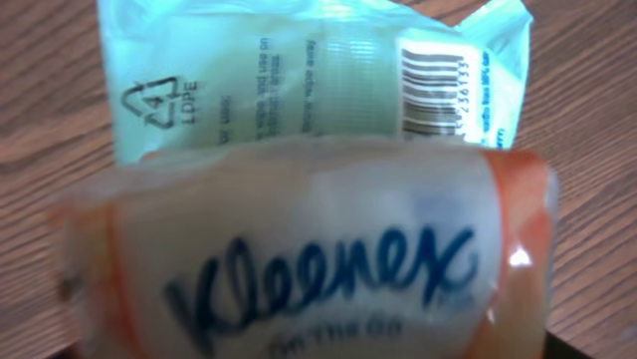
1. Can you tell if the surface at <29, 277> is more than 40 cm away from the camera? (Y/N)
N
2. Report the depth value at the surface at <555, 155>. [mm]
approximately 174 mm
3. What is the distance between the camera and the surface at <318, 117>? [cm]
approximately 13.8 cm
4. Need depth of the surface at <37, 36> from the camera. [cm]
approximately 14.5 cm
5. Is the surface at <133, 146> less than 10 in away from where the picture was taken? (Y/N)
Y
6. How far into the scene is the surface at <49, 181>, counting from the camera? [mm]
approximately 155 mm
